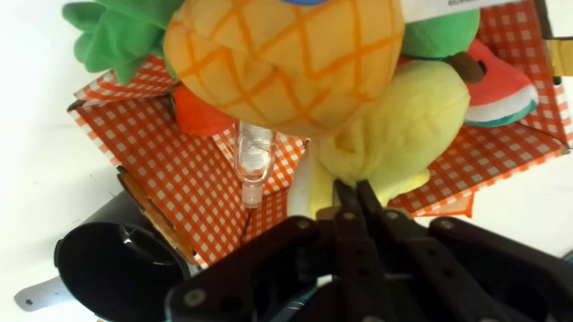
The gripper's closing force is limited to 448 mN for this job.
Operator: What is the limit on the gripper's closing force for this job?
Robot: 448 mN
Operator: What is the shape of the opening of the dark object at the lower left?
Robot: The opening is round.
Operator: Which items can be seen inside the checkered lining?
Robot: A pineapple toy, a watermelon toy, a yellow soft toy, a red item and a clear plastic item are visible.
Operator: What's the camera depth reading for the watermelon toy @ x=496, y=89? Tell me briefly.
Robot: That's 200 mm.
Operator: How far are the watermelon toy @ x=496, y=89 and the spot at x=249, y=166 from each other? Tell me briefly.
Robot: Best guess: 183 mm.
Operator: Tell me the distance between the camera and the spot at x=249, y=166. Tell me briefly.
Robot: 276 mm from the camera.
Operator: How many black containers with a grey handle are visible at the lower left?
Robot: One container
